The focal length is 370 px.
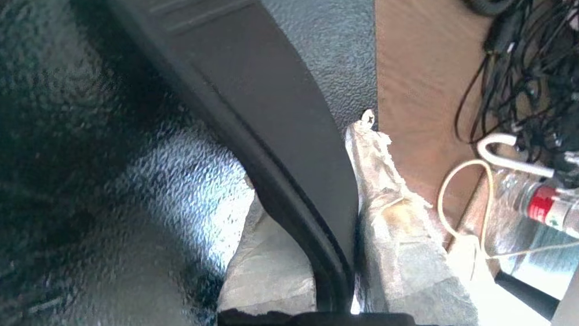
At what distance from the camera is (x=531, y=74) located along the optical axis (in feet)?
2.29

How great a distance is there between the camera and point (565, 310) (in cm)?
72.3

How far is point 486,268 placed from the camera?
827 millimetres

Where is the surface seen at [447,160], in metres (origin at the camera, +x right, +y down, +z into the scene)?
(0.280, -0.005, 0.655)

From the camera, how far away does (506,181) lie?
2.471 feet

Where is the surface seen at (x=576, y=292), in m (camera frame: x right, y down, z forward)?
(0.563, 0.252, 0.719)

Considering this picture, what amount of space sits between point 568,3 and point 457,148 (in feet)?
1.09

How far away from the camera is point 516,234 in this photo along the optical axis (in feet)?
2.73

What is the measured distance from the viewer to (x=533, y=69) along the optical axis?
0.70m

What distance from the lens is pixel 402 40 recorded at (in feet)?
1.59

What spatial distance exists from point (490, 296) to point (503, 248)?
13.2cm

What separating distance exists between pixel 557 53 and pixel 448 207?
14.62 inches

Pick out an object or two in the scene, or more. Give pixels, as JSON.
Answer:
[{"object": "case", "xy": [254, 94]}]

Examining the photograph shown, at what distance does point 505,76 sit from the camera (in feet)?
2.20

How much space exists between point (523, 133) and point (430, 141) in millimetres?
303
